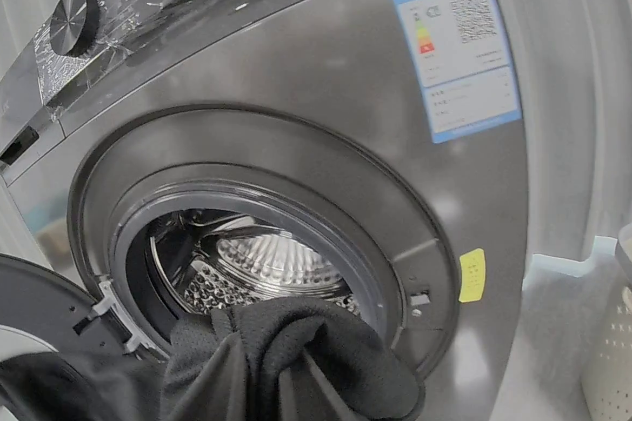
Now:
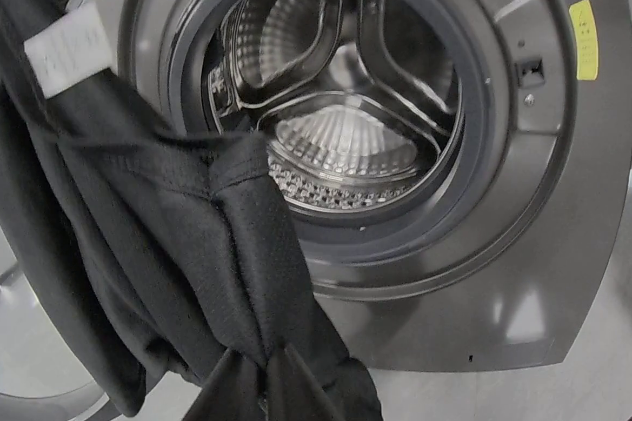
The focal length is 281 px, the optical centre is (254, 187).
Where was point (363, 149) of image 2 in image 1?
[298, 265]
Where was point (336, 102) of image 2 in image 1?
[270, 232]
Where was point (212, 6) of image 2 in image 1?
[151, 218]
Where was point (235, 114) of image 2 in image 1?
[178, 233]
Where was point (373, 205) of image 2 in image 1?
hidden
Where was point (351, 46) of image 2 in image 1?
hidden
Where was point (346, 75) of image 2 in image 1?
hidden
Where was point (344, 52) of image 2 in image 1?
hidden
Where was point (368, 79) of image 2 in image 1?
hidden
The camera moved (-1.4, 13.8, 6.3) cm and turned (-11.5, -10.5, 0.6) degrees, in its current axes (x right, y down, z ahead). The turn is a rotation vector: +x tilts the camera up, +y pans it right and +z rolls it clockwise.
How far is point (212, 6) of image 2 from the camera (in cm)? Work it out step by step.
In image 1: (151, 218)
Lens distortion: too large to triangulate
Estimated depth ≈ 22.5 cm
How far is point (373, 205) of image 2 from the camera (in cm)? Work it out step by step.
In image 1: hidden, so can't triangulate
Estimated depth ≈ 36.0 cm
